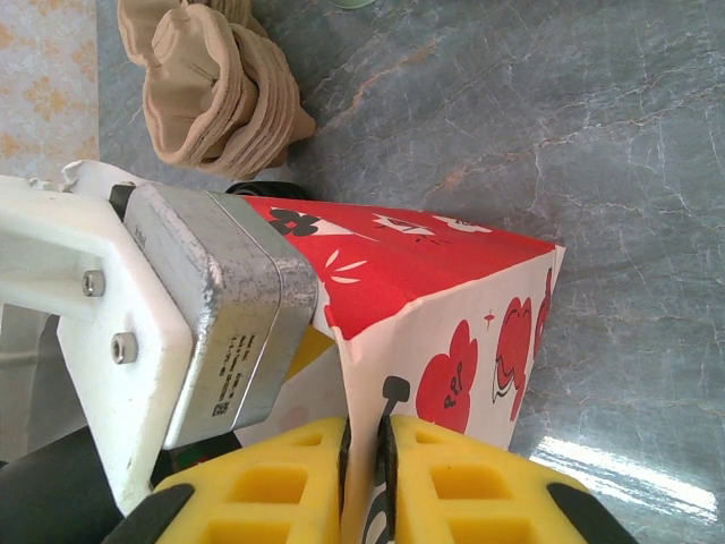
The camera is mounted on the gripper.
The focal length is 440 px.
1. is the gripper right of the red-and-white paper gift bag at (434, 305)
no
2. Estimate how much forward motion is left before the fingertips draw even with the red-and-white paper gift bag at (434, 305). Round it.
approx. 2 cm
